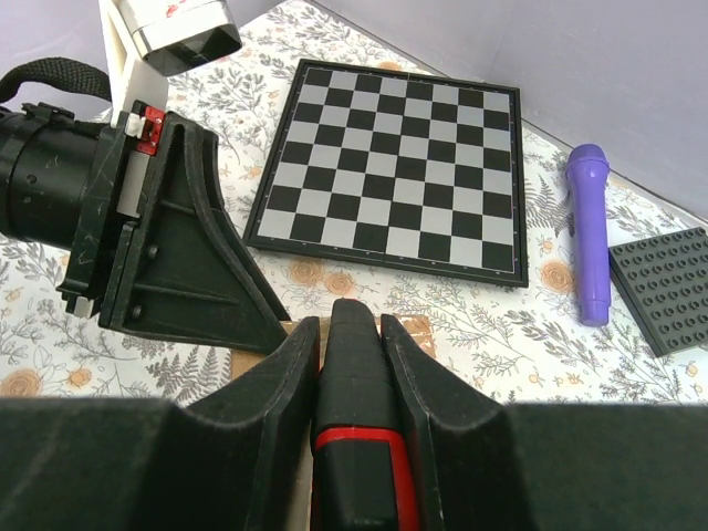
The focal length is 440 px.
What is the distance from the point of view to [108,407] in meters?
0.03

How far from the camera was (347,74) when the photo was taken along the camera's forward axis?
0.61 meters

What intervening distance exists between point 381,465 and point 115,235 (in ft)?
0.57

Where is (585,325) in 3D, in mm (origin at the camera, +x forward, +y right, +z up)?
(468, 251, -60)

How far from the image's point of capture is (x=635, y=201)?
0.55m

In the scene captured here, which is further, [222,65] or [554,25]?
[222,65]

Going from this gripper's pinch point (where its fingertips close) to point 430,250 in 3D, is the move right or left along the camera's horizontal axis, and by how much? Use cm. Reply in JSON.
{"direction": "right", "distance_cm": 8.6}

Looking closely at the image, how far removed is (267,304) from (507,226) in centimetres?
36.2

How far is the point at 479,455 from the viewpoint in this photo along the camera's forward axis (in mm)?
43

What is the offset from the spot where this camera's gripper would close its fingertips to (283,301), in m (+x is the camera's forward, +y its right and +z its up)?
(0.321, -0.075, -0.014)

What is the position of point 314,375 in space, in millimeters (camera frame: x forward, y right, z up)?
(117, -11, -28)

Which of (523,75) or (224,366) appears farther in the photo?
(523,75)

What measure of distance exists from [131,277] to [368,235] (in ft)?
1.05

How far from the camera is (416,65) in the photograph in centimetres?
66.1

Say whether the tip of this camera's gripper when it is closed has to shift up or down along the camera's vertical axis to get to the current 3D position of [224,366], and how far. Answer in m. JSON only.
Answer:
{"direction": "down", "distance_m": 0.078}

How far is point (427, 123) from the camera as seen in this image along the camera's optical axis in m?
0.57

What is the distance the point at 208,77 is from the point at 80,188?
516mm

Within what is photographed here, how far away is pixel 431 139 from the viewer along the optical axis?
559mm

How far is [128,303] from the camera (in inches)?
7.61

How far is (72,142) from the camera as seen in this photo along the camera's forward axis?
19.3 cm

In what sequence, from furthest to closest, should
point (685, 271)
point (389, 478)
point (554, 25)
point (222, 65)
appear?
point (222, 65) > point (554, 25) > point (685, 271) > point (389, 478)

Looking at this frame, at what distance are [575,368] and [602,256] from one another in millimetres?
129

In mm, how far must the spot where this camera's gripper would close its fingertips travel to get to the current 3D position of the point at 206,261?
96

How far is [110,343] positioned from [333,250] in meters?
0.25

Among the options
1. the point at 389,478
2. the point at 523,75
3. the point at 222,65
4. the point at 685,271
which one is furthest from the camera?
the point at 222,65

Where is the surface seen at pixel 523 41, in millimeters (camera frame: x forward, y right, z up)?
(561, 221, 298)

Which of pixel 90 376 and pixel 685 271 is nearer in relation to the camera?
pixel 90 376
